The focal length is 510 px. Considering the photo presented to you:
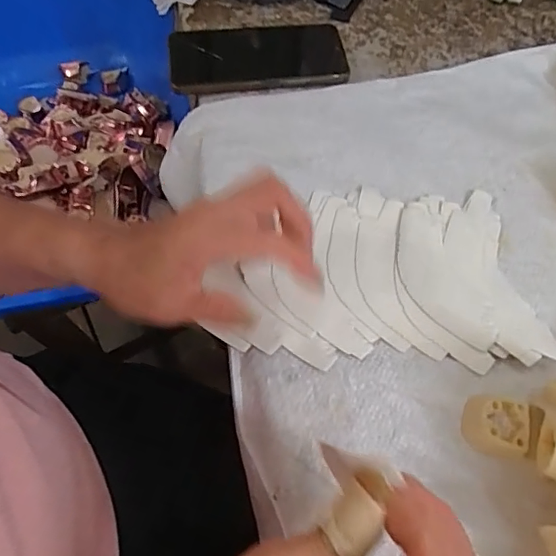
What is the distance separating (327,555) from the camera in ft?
0.616

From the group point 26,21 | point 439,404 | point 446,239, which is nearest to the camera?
point 439,404

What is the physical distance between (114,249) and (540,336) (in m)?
0.278

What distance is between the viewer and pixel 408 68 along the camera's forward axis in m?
0.477

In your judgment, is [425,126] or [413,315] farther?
[425,126]

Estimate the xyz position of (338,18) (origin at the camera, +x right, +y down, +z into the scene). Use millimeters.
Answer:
(62, -267, 509)

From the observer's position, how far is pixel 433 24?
505 millimetres

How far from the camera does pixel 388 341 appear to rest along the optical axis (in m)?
0.344

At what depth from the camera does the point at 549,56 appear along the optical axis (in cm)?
45.5

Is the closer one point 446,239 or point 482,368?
point 482,368

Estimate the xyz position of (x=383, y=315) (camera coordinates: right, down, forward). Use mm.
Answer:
(74, 26, 350)

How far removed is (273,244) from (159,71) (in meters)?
0.628

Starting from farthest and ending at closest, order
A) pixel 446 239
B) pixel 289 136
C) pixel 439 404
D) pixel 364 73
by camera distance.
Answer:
1. pixel 364 73
2. pixel 289 136
3. pixel 446 239
4. pixel 439 404

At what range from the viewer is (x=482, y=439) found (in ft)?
0.996

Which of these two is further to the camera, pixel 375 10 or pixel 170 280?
pixel 375 10

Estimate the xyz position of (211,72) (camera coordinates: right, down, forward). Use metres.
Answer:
(-0.060, -0.186, 0.457)

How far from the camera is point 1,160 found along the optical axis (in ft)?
1.811

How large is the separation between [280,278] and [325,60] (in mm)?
236

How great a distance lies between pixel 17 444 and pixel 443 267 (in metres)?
0.288

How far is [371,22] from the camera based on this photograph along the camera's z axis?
1.649 feet

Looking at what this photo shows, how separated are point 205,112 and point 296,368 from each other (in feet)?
0.789

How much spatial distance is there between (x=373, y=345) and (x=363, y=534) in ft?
0.544

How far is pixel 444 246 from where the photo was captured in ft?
1.223
